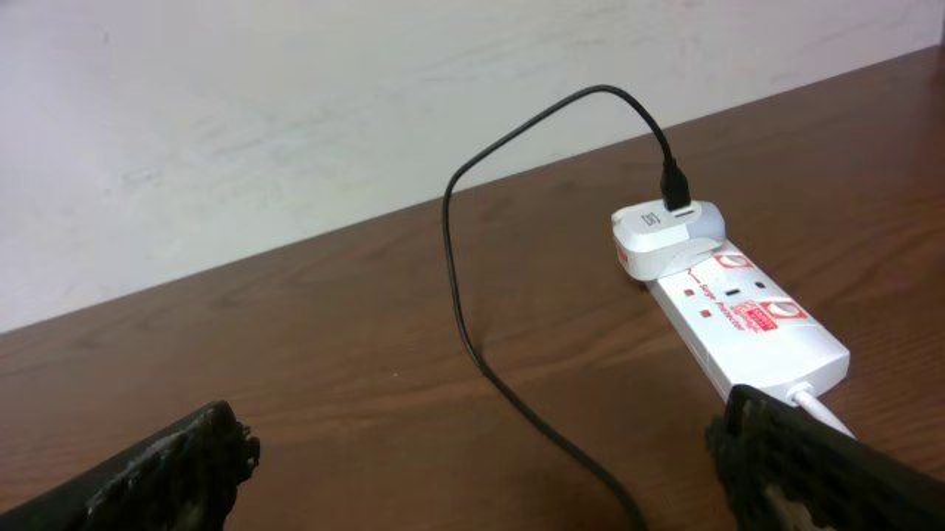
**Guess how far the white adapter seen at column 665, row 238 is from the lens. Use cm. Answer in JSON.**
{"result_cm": 31.6}

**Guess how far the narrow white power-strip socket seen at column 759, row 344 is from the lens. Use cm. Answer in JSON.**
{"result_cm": 25.6}

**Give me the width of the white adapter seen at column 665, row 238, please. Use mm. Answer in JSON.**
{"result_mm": 49}

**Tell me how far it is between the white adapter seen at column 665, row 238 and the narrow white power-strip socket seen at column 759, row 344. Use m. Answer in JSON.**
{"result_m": 0.089}

